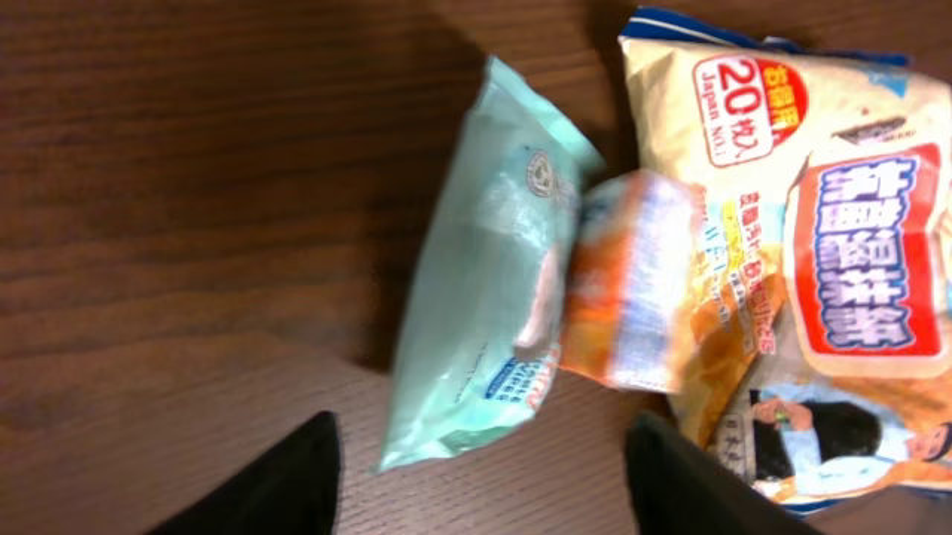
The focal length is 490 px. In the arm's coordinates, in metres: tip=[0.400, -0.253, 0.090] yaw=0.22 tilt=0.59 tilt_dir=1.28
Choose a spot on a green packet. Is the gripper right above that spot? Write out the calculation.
Green packet: pixel (478, 348)
Going straight down, the gripper lands at: (421, 389)
Gap right in the picture ≈ 0.017 m
Gap up in the picture ≈ 0.012 m
Picture right, in the arm's axes = (cos(yaw), sin(yaw)) = (cos(0.22), sin(0.22)) = (0.976, 0.218)
Picture up, in the arm's axes = (-sin(yaw), cos(yaw)) = (-0.218, 0.976)
Move = gap right * picture right + gap up * picture up = 0.017 * (0.976, 0.218) + 0.012 * (-0.218, 0.976) = (0.014, 0.015) m
Goal = tip + move = (0.400, -0.253) + (0.014, 0.015) = (0.414, -0.238) m
Length of the move = sqrt(0.014^2 + 0.015^2) = 0.021 m
Lined up (within 0.02 m)? 0.021 >= 0.02, so no
